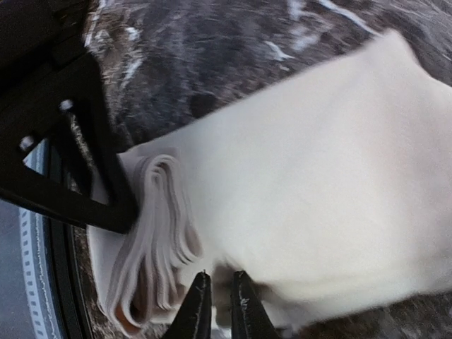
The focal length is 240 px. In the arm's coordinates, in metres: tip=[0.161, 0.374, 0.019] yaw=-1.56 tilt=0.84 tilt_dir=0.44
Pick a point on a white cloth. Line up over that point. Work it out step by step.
White cloth: pixel (311, 186)
Going straight down, the gripper lands at: (220, 292)
Offset right in the picture ≈ 0.040 m
Offset up in the picture ≈ 0.042 m
Picture right, in the arm's axes = (cos(yaw), sin(yaw)) = (cos(-1.56), sin(-1.56)) = (0.011, -1.000)
Picture up, in the arm's axes = (-sin(yaw), cos(yaw)) = (1.000, 0.011)
Move = offset right × picture right + offset up × picture up = 0.040 × (0.011, -1.000) + 0.042 × (1.000, 0.011) = (0.042, -0.040) m
New position = tip + move = (0.161, 0.374) + (0.042, -0.040) = (0.203, 0.334) m
Length of the move = √(0.042² + (-0.040)²) = 0.058 m
Lined up before the move (within 0.02 m)? 0.058 ≥ 0.02, so no
